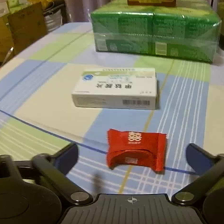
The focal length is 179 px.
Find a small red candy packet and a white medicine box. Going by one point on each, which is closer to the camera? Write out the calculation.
Small red candy packet: at (136, 148), depth ≈ 17.7 cm
White medicine box: at (116, 88), depth ≈ 24.7 cm
Compare the depths: 17.7 < 24.7
Closer: small red candy packet
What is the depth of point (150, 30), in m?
0.323
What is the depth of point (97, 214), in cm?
4.8
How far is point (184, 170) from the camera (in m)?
0.175
